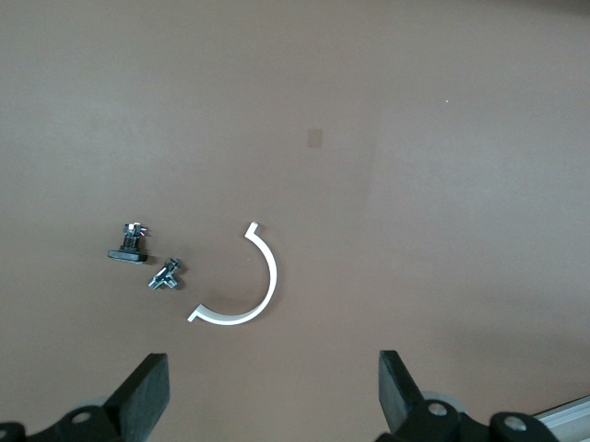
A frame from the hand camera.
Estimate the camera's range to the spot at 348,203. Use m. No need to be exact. around 0.57 m
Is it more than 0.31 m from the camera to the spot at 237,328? yes
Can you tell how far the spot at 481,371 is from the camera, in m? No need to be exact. around 0.59 m
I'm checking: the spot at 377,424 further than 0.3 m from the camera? yes
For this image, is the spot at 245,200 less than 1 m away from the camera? yes
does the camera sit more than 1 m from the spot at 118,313 no
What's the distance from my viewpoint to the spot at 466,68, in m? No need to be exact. around 0.55 m
